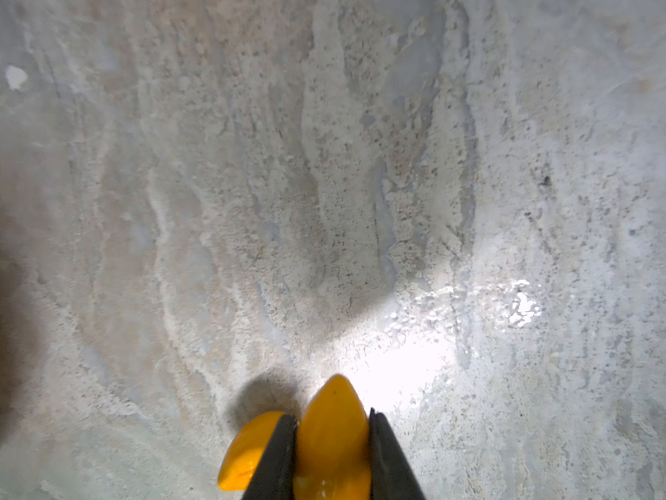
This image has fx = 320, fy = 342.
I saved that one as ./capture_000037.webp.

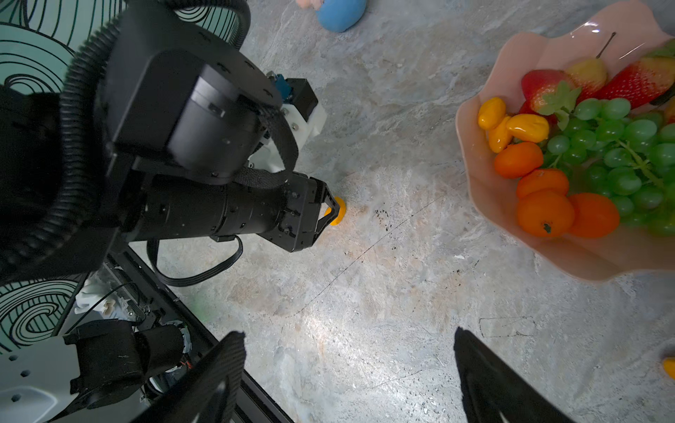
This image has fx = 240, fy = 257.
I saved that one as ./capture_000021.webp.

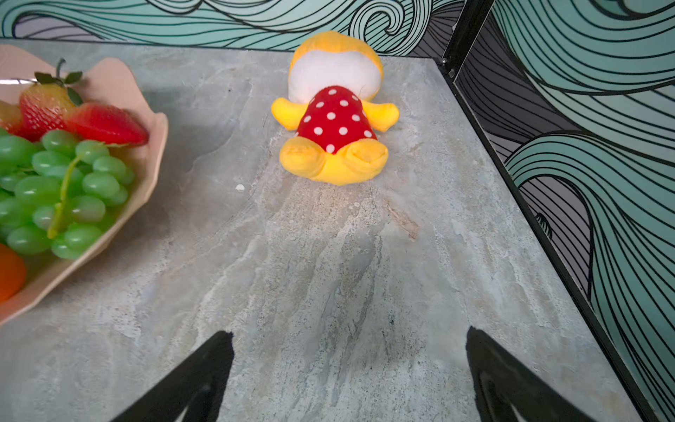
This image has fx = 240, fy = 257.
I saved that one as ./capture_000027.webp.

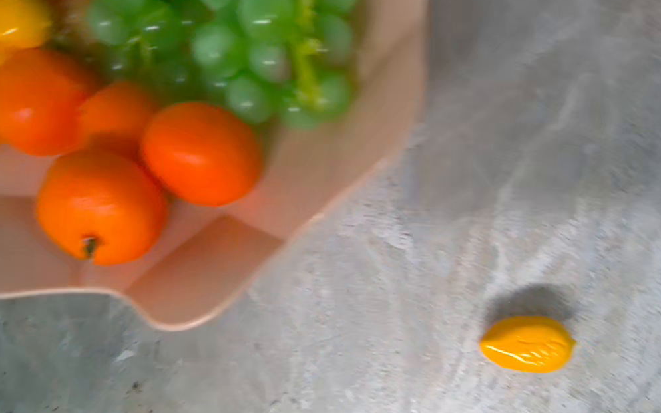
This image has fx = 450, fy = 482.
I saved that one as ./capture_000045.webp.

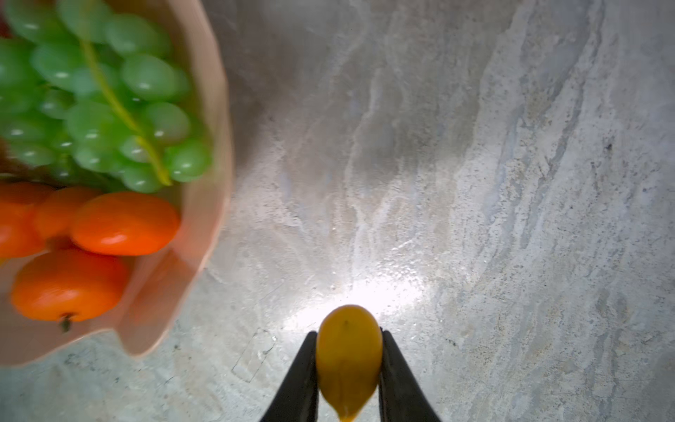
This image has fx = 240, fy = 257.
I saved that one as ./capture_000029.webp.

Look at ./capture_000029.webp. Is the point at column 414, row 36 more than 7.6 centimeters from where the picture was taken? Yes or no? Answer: yes
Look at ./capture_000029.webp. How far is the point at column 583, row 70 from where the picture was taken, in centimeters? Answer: 13.0 centimeters
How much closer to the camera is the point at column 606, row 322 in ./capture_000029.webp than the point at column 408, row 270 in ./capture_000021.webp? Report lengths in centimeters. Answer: 14.9 centimeters
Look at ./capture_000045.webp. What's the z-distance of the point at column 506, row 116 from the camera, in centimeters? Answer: 20.1 centimeters
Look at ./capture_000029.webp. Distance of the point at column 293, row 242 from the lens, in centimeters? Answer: 17.2 centimeters
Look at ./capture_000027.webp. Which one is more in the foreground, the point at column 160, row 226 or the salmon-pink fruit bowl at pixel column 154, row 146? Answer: the salmon-pink fruit bowl at pixel column 154, row 146
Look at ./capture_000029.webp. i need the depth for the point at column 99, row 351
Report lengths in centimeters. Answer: 21.9 centimeters
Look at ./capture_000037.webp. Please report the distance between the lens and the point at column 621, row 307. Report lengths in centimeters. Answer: 11.3 centimeters
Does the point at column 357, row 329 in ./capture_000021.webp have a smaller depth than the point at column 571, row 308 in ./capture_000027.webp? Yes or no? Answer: no
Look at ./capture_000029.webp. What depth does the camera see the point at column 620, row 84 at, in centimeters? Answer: 12.9 centimeters
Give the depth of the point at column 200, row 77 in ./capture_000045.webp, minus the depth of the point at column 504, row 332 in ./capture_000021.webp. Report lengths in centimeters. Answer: -4.2 centimeters
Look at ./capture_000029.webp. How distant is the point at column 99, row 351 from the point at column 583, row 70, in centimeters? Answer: 41.7 centimeters
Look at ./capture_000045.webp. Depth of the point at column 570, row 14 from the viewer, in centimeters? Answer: 19.6 centimeters
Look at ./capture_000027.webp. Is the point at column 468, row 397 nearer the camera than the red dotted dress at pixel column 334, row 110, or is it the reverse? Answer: the point at column 468, row 397
